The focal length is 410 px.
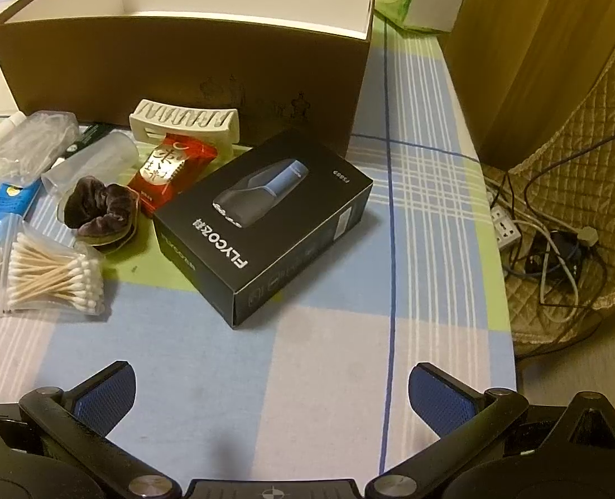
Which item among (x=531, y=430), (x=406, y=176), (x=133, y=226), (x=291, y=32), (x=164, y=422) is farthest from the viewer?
(x=406, y=176)

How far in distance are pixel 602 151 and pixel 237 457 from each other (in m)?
0.787

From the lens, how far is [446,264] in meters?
0.301

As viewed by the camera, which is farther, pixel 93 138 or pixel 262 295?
pixel 93 138

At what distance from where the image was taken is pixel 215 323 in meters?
0.256

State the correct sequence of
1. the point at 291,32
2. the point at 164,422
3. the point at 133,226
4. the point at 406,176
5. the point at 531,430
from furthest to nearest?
the point at 406,176
the point at 133,226
the point at 291,32
the point at 164,422
the point at 531,430

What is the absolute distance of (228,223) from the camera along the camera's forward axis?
0.245 metres

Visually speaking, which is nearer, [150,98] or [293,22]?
[150,98]

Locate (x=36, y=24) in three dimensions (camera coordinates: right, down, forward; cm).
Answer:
(-21.7, -19.0, 25.2)

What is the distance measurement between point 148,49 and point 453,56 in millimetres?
675

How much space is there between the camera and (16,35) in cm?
26.2

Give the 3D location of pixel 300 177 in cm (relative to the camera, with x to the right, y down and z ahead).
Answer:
(-0.4, -4.7, 27.2)

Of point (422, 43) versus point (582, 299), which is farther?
point (582, 299)

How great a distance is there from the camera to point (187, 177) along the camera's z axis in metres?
0.300

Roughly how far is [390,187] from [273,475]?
0.235m

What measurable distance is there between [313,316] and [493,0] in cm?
71.3

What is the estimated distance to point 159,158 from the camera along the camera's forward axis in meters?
0.290

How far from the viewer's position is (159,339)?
0.806 feet

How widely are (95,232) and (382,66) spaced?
0.355 m

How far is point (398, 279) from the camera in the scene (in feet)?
0.948

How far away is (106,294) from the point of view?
258 mm

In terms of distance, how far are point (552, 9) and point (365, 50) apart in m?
0.657

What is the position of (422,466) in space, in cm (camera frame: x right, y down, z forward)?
(2.0, 3.7, 6.2)
